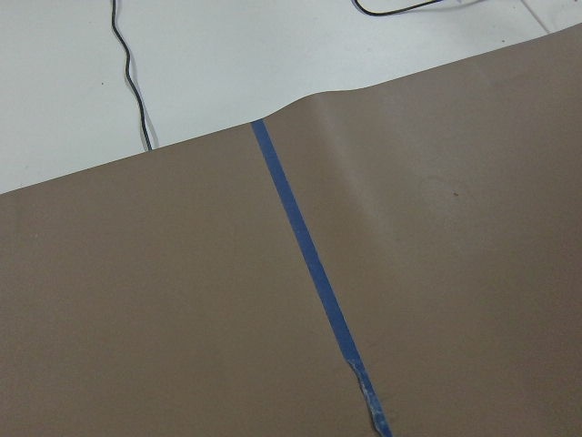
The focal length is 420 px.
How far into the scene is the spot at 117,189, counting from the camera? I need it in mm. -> 322 millimetres, roughly.
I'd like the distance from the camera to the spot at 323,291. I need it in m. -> The camera is 0.291 metres from the spot at 323,291.
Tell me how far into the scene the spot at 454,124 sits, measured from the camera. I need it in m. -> 0.347 metres, roughly.
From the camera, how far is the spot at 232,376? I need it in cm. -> That's 27.0 centimetres.
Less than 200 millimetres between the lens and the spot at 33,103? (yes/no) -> No.
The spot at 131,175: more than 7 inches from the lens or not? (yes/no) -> Yes.
